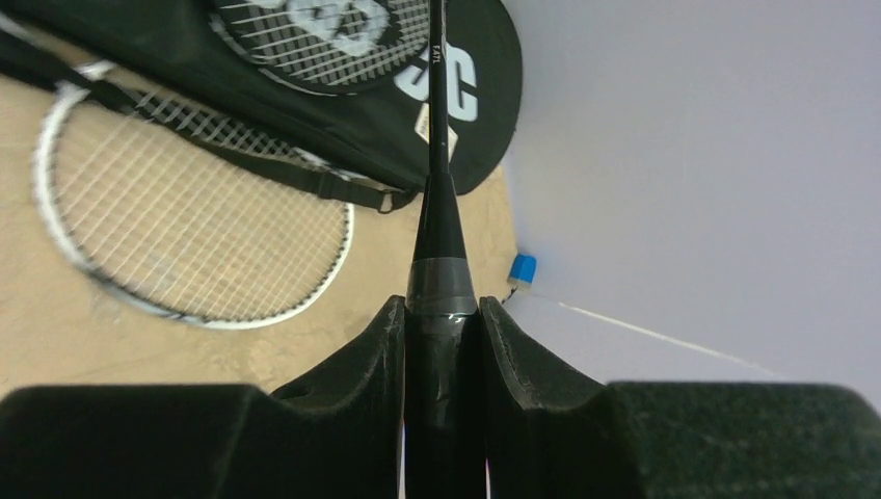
Operator: Guess the length of the racket at (206, 243).
Robot: Roughly 23.5 centimeters.
Operator: Does the racket at (206, 243) fit in 20 centimeters of space side to side? (yes/no)
Robot: Yes.
